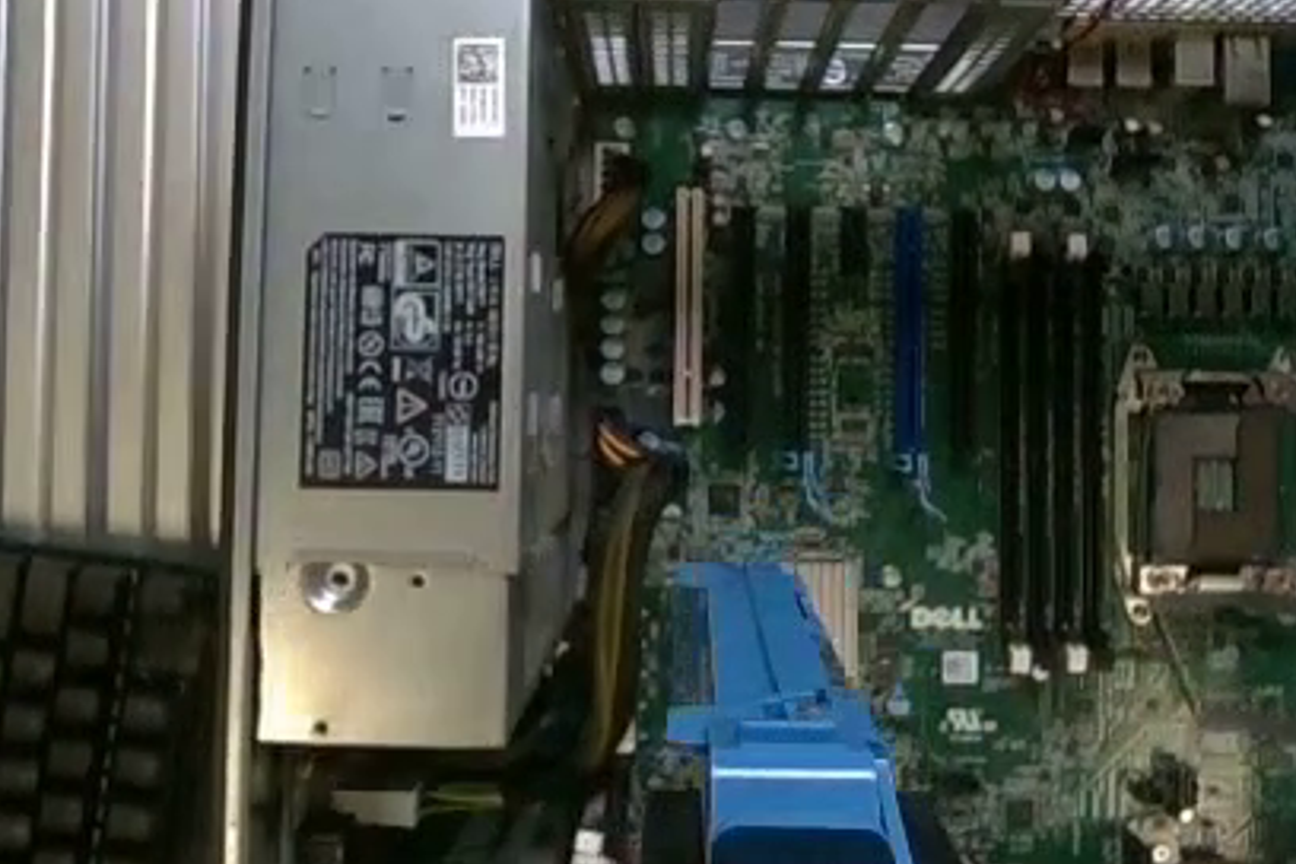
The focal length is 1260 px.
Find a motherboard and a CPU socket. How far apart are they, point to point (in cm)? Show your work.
Motherboard: pixel (1062, 373), depth ≈ 46.5 cm
CPU socket: pixel (1211, 459), depth ≈ 46.6 cm
Offset in the image plane ≈ 6.5 cm
Depth offset = 46.6 − 46.5 = 0.1 cm
Distance = √(offset in the image plane² + depth offset²) = √(6.5² + 0.1²) = 6.5 cm
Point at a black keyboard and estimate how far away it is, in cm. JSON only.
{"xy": [17, 802], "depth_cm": 44.0}
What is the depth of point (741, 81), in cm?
45.5
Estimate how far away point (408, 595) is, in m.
0.314
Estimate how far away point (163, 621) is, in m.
0.451
